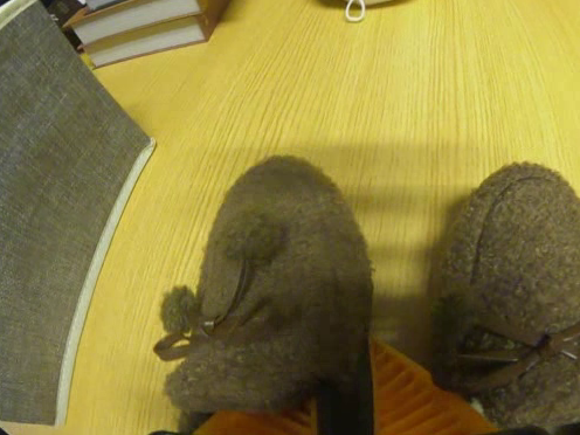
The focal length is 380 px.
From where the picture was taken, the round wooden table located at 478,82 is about 24.6 cm away.
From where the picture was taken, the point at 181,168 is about 28.0 cm away.
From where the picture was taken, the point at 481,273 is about 12.6 cm away.
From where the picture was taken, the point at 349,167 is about 23.7 cm away.
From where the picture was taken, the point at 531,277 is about 11.3 cm away.
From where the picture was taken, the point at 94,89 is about 22.1 cm away.
